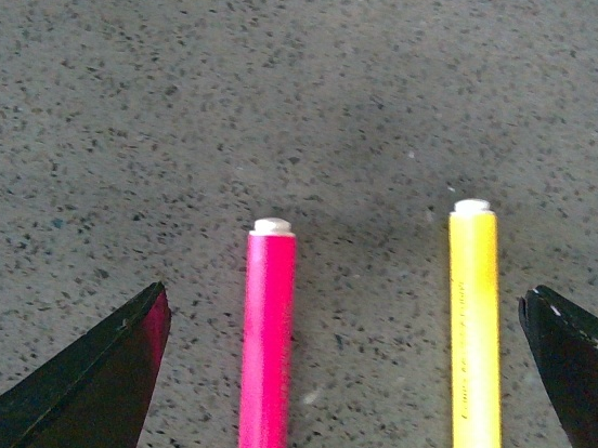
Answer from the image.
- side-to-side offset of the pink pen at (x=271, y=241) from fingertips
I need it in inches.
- Roughly 0.7 in to the left for the pink pen at (x=271, y=241).
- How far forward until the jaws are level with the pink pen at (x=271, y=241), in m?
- About 0.040 m.
